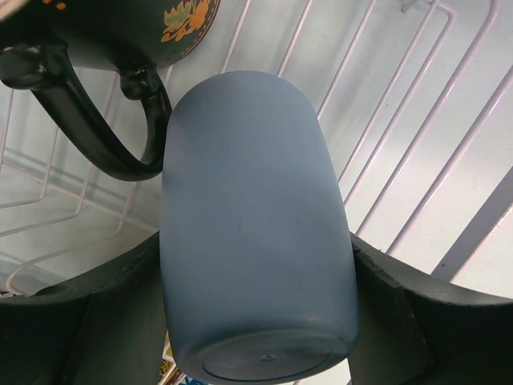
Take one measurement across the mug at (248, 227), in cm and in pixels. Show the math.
Physical size ~ 5.9 cm
Edge pixels: (160, 238), (345, 217)
Size in the image = sqrt((345 - 160)**2 + (238 - 217)**2) = 186 px
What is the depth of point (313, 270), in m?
0.08
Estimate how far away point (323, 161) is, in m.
0.11
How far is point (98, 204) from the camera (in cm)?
23.2
